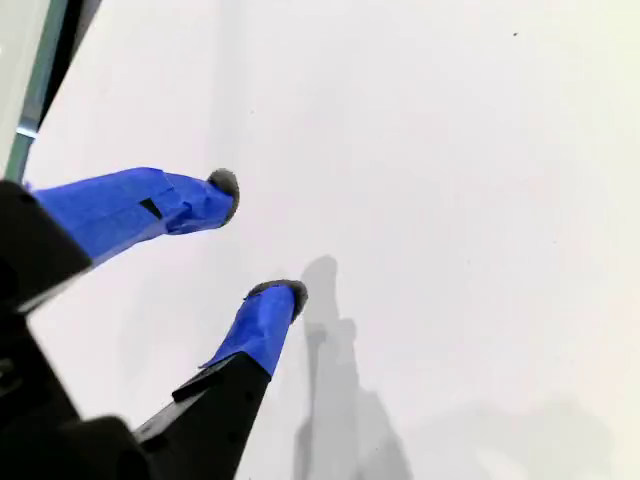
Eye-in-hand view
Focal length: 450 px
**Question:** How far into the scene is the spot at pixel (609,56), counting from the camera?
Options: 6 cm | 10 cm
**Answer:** 10 cm

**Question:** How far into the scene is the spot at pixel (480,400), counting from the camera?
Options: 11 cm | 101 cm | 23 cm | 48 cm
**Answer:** 11 cm

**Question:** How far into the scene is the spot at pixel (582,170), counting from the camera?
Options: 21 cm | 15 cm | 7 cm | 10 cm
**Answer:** 10 cm

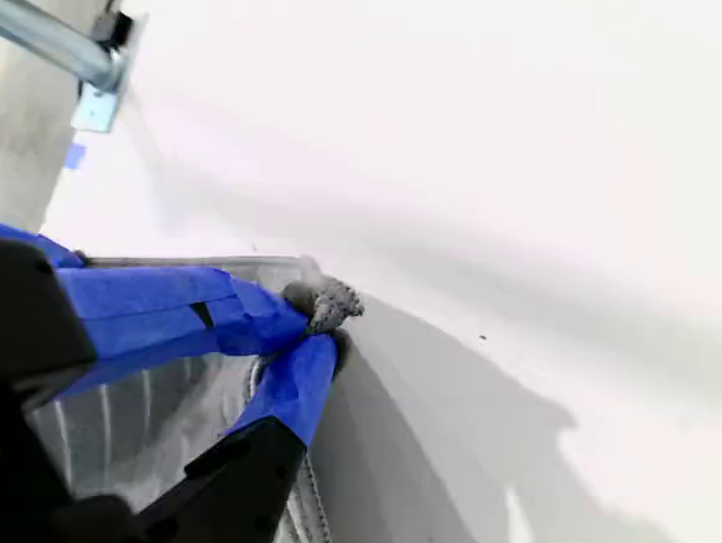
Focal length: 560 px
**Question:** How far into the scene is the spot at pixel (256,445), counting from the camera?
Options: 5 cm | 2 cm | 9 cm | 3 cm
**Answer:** 9 cm

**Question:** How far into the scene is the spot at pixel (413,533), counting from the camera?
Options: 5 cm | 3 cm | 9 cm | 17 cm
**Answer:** 17 cm

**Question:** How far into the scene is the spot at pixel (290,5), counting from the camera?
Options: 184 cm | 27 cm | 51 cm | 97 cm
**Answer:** 27 cm

